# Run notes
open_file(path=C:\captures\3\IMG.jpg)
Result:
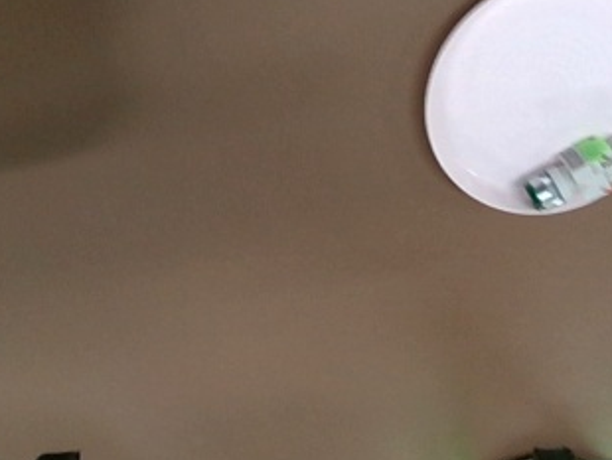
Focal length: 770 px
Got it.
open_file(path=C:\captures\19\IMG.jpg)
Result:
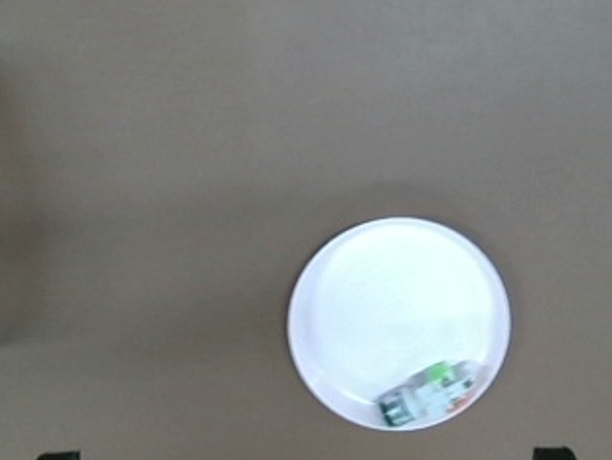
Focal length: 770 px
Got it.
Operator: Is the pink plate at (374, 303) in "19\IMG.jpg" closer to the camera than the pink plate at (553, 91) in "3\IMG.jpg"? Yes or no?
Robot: no
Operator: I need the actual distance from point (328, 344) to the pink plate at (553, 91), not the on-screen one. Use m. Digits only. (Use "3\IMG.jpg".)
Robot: 0.283
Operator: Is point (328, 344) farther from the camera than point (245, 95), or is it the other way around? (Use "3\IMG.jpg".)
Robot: point (328, 344)
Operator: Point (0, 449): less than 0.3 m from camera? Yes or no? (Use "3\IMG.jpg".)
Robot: no
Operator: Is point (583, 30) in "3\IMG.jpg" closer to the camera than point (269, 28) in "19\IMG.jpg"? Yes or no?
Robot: yes
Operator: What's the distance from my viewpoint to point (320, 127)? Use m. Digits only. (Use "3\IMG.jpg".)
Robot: 0.560
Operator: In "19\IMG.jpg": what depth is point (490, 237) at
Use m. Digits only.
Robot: 0.644
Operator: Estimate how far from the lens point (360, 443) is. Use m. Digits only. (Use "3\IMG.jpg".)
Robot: 0.728
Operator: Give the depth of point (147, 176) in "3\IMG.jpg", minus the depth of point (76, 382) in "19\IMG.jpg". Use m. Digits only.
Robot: -0.113
